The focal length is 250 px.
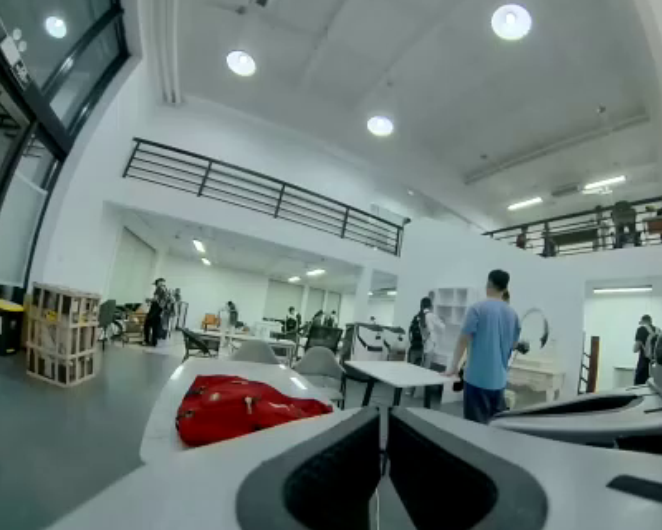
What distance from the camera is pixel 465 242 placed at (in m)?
4.210

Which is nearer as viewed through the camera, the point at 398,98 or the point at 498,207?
the point at 398,98

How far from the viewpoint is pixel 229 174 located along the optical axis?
4611 millimetres

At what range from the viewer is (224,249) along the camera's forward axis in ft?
17.670

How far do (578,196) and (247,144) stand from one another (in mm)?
7400

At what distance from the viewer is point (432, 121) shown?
4.582 m

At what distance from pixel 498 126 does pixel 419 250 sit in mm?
3170

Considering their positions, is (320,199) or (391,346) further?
(320,199)

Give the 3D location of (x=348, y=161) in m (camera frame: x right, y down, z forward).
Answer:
(0.347, -2.400, 5.645)

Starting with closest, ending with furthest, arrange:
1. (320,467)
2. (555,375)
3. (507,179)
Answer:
(320,467) → (555,375) → (507,179)

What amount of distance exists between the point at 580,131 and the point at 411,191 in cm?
411.0

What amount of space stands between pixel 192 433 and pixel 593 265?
4984 mm

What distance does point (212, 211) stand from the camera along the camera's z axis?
445.2 centimetres

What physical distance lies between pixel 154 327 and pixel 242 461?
235.74 inches

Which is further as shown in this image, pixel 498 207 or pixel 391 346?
pixel 498 207

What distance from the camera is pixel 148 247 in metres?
5.214

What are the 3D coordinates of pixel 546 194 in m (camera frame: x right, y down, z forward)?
(5.278, -1.927, 4.777)

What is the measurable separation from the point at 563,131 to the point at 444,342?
4977 millimetres

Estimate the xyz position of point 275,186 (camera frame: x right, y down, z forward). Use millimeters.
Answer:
(-1121, -1560, 4984)

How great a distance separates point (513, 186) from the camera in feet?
17.402

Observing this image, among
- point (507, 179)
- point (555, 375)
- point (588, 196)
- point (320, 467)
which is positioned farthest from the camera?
point (507, 179)

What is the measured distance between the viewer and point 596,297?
2.745 meters

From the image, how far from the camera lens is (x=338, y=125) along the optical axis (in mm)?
5104
